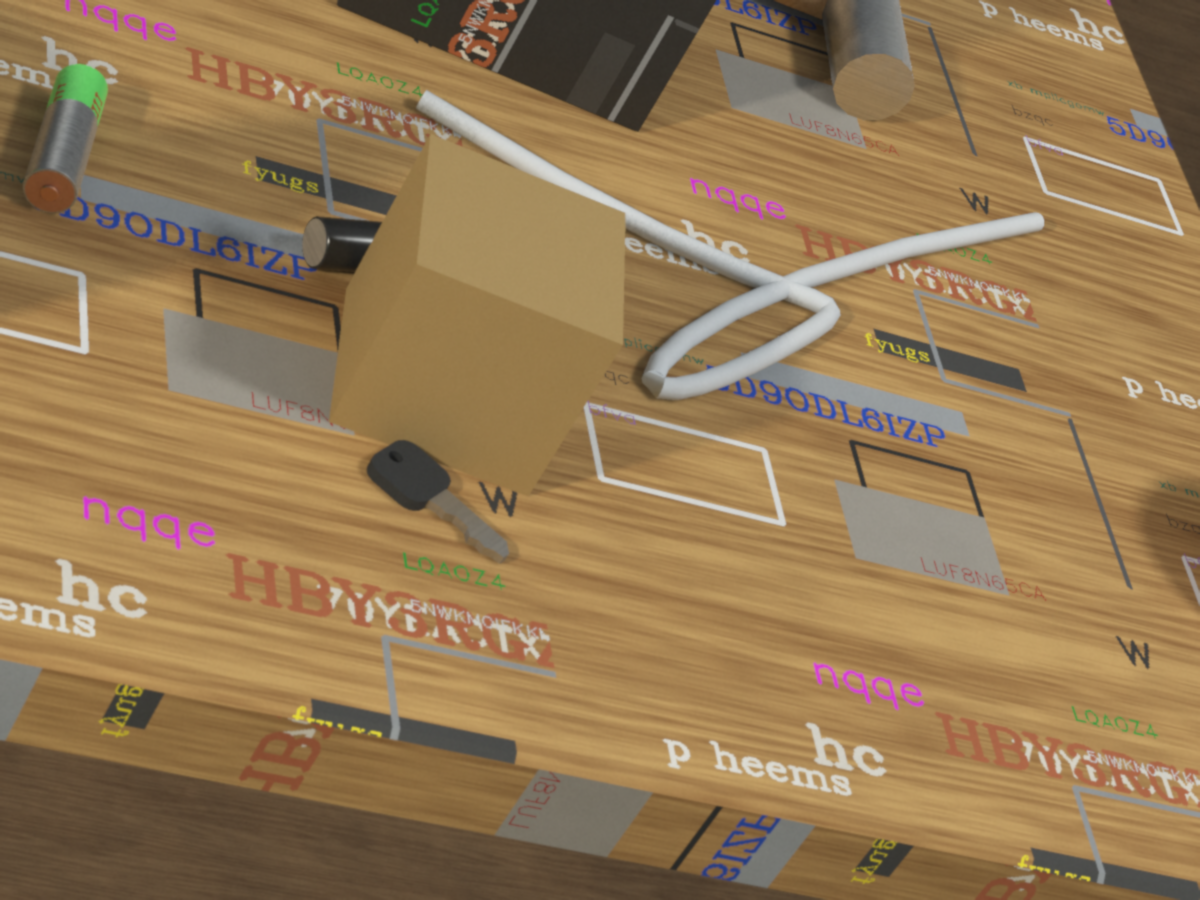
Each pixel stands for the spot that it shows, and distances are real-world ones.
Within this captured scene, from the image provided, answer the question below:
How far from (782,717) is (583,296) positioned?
120mm

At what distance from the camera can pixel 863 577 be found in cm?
86.7

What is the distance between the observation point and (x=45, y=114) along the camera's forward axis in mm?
834

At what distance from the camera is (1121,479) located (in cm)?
96.1

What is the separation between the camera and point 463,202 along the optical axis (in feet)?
2.642

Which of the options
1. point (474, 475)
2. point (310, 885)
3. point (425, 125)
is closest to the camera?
point (474, 475)

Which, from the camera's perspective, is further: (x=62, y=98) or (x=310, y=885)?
(x=310, y=885)

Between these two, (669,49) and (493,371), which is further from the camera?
(669,49)

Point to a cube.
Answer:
(481, 316)

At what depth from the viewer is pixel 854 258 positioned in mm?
970

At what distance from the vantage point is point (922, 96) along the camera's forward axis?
1.076 m

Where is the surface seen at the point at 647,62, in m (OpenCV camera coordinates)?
(0.014, -0.118, 0.960)

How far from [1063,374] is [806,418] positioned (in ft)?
0.390

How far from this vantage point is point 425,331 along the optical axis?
2.595 feet

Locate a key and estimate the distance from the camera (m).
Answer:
(431,492), 0.803 m

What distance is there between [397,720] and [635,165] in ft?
0.894

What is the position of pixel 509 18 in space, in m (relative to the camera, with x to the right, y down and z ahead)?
(-0.027, -0.130, 0.951)

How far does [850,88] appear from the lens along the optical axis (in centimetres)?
103.7

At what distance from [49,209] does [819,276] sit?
0.251m
